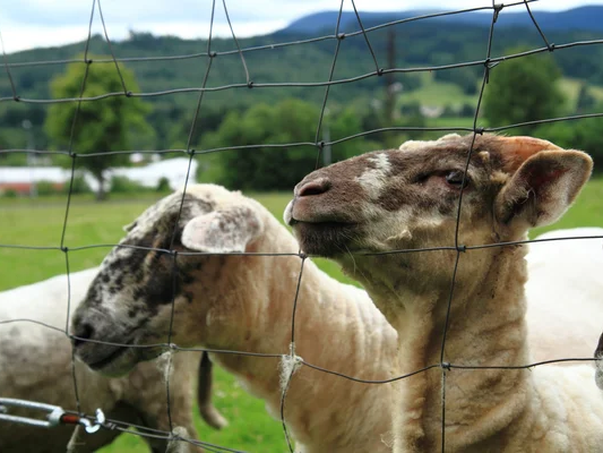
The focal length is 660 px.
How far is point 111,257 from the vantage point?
10.6ft

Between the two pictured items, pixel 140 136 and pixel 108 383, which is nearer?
pixel 108 383

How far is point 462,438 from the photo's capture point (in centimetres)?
210

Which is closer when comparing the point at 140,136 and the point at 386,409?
the point at 386,409

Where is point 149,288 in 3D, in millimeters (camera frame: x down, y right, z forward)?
(293, -721, 3138)

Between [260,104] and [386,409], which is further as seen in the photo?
[260,104]

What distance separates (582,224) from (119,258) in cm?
900

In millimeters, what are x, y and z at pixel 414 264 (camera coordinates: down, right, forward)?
(123, 366, 2155)

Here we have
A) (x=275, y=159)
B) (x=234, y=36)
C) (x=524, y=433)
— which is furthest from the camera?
(x=275, y=159)

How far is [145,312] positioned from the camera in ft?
10.3

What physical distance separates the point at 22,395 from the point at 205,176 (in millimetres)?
35602

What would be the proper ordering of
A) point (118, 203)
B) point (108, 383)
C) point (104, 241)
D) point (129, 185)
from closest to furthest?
point (108, 383) < point (104, 241) < point (118, 203) < point (129, 185)

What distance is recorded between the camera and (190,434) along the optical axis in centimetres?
427

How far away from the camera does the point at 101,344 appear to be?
10.4 ft

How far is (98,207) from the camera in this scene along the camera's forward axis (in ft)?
109

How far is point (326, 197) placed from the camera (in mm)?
2067

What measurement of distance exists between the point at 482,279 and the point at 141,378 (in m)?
2.67

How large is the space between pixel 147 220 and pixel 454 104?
5706 centimetres

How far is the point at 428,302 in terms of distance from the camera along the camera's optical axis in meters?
2.20

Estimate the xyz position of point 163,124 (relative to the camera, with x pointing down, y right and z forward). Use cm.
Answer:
(-1217, -1641, 7848)

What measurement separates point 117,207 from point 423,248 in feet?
104

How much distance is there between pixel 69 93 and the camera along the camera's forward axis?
5153 centimetres

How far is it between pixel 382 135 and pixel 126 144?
80.7 feet
